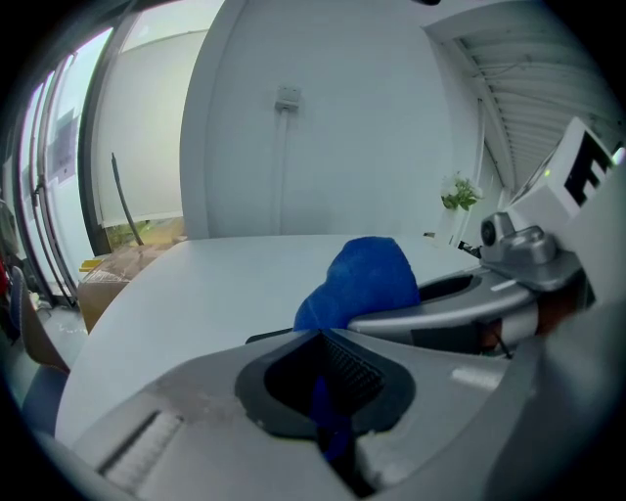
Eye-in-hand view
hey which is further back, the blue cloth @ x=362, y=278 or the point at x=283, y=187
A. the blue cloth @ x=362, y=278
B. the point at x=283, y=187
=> B
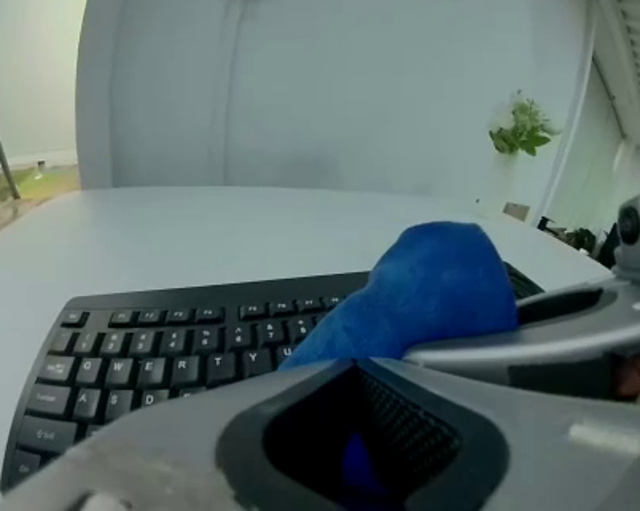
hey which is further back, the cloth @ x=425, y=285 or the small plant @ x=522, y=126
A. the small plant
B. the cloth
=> A
